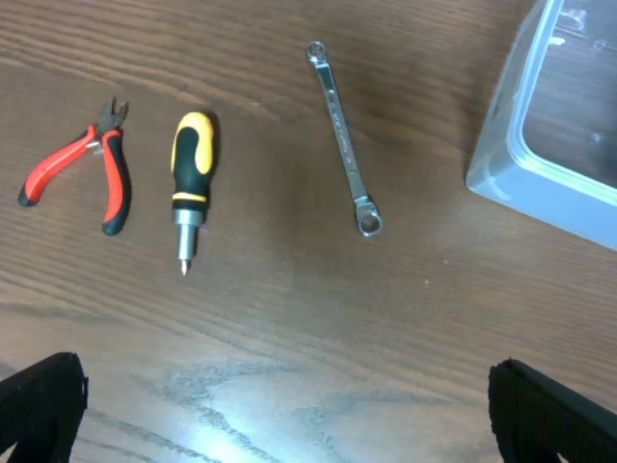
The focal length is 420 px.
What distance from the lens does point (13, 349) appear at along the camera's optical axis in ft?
0.977

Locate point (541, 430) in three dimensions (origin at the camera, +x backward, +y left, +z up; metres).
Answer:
(-0.079, -0.044, -0.037)

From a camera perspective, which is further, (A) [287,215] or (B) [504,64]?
(B) [504,64]

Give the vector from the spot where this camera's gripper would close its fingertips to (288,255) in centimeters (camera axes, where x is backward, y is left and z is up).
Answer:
(-22.2, 1.0, 1.6)

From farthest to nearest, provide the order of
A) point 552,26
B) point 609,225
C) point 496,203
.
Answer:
point 496,203 → point 609,225 → point 552,26

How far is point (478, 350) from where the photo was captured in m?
0.310

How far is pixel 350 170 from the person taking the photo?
32.5 centimetres

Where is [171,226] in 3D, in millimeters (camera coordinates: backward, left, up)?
(-317, 106, 3)

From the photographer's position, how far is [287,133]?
13.12 inches

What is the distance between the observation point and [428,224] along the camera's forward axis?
0.325m

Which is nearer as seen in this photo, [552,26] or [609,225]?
[552,26]

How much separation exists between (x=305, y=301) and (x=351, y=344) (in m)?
0.046

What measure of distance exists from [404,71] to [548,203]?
6.00 inches

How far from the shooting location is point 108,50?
34.1cm

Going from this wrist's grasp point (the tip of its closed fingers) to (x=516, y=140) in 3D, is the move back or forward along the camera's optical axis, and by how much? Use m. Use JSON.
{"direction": "forward", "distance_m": 0.143}

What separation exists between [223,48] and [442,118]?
0.621 ft

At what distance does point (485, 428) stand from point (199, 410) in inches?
8.04

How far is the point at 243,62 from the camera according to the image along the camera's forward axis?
34.3 cm

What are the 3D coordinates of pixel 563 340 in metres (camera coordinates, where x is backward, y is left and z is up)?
(-0.313, -0.187, -0.080)

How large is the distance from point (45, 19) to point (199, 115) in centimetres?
17.7

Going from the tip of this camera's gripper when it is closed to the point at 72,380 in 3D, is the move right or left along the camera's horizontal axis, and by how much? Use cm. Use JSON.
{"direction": "left", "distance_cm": 4.7}

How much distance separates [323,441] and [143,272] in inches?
7.11

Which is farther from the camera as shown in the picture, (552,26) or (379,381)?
(379,381)

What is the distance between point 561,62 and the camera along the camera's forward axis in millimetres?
350

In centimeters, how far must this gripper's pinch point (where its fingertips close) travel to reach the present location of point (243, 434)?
23.2

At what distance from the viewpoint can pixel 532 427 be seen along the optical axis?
82 millimetres

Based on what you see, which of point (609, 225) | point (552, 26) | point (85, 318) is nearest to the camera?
point (552, 26)
